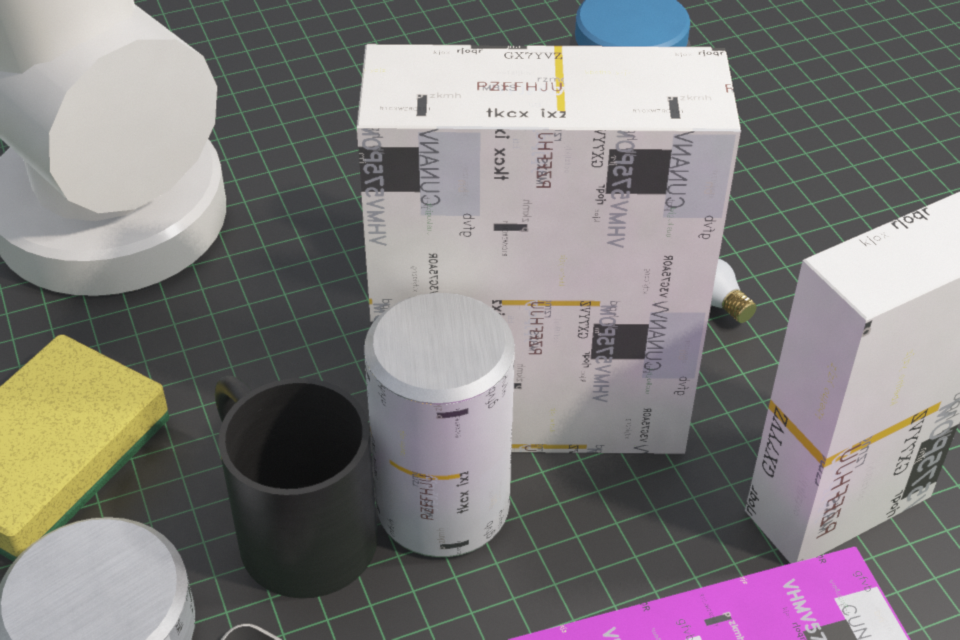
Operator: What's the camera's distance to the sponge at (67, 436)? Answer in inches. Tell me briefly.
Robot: Along the camera's viewing axis, the sponge at (67, 436) is 28.1 inches out.
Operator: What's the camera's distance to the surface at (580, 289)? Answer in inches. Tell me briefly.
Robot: Along the camera's viewing axis, the surface at (580, 289) is 25.8 inches out.
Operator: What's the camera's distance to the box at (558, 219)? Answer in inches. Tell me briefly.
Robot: Along the camera's viewing axis, the box at (558, 219) is 24.6 inches out.
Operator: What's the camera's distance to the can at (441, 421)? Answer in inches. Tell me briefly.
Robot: Along the camera's viewing axis, the can at (441, 421) is 24.4 inches out.
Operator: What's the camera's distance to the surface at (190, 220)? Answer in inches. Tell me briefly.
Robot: Along the camera's viewing axis, the surface at (190, 220) is 32.1 inches out.
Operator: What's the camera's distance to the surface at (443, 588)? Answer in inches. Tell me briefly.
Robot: Along the camera's viewing axis, the surface at (443, 588) is 27.0 inches out.
